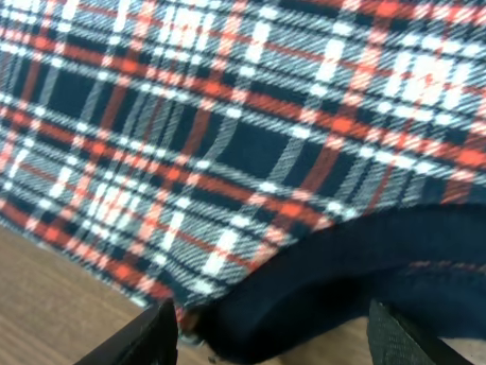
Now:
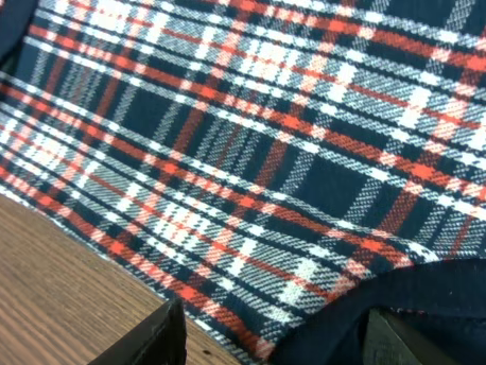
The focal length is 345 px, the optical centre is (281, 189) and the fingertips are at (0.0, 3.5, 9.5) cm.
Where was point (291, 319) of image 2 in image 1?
[213, 290]
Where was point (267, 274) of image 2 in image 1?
[192, 246]
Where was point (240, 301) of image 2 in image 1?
[170, 276]
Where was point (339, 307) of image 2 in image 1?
[260, 274]
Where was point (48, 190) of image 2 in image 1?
out of view
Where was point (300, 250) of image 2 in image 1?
[222, 221]
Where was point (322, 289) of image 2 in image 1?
[242, 258]
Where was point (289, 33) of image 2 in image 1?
out of view
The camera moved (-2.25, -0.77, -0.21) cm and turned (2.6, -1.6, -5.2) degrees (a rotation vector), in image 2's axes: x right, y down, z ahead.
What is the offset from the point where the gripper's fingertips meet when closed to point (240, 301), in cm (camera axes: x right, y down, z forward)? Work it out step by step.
Same point in image 1: (170, 276)
Lens distortion: small
Without the rotation = (170, 276) rotated by (-2.6, 1.6, 5.2) degrees = (171, 282)
Parallax in x = 171 − 240 = -69 px
Pixels from centre = 171 − 281 = -110 px
Depth = (focal length × move right − pixels from centre × move ahead) ÷ parallax = (345 × (-2.25) − (-110) × (-0.21)) ÷ (-69) = (-776.25 − 23.1) ÷ (-69) = -799.35 ÷ (-69) = 11.6 cm
Right of the camera = (x − centre x) × depth ÷ focal length = (240 − 281) × 11.6 ÷ 345 = -1.4 cm
Down from the camera = (y − centre y) × depth ÷ focal length = (301 − 189) × 11.6 ÷ 345 = 3.8 cm
From the fingertips = (right, down, depth) − fingertips = (-1.4, 3.8, 11.6) − (0.0, 3.5, 9.5) = (-1.4, 0.3, 2.1) cm
Is that point where the fingertips would close? no
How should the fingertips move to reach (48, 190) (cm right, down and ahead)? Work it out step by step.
Same point in image 1: out of view, so can't triangulate
Depth ≈ 16.7 cm
Right of the camera = (x − centre x) × depth ÷ focal length = (48 − 281) × 16.7 ÷ 345 = -11.3 cm
Down from the camera = (y − centre y) × depth ÷ focal length = (190 − 189) × 16.7 ÷ 345 = 0.0 cm
From the fingertips = (right, down, depth) − fingertips = (-11.3, 0.0, 16.7) − (0.0, 3.5, 9.5) = (-11.3, -3.5, 7.2) cm
Is that point where the fingertips would close? no
